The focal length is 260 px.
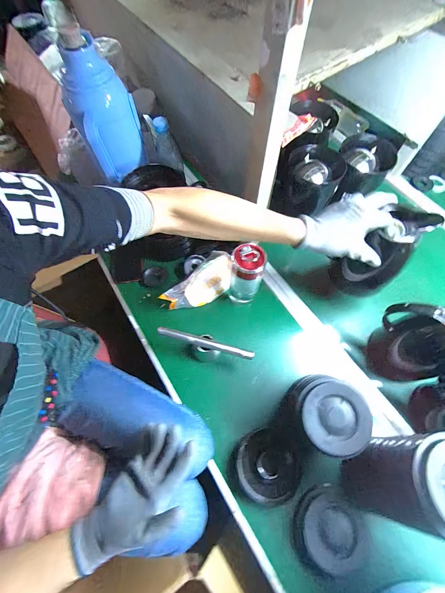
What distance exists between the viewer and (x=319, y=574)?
0.416 metres

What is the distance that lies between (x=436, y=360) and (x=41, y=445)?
2.365 feet

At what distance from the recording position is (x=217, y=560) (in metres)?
0.471

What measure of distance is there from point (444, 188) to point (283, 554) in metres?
1.030

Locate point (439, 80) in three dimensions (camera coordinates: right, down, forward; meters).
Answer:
(0.579, -0.577, 0.685)

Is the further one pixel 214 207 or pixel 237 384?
pixel 237 384

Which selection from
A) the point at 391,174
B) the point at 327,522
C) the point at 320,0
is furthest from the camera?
the point at 391,174

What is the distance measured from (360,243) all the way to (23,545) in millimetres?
640

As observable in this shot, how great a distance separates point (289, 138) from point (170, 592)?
2.512ft

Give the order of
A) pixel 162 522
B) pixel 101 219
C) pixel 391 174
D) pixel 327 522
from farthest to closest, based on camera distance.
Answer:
pixel 391 174 > pixel 327 522 > pixel 162 522 > pixel 101 219

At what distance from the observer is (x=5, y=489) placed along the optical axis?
0.385m

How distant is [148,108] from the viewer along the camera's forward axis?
763 millimetres

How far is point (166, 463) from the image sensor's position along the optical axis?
1.177 feet

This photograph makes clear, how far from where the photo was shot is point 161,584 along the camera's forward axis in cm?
44.6

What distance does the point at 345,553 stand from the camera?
1.383ft

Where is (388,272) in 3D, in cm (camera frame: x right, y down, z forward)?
(31.8, -4.7, 49.1)

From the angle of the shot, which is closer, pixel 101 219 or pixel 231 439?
pixel 101 219

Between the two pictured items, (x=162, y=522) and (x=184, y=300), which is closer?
(x=162, y=522)

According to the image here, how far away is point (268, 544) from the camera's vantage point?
17.12 inches

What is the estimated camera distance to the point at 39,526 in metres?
0.358

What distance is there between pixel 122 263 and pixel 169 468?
466 mm

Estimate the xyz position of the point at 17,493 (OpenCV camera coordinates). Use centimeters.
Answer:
(-31.1, 29.8, 38.8)

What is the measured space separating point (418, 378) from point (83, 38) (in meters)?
0.873
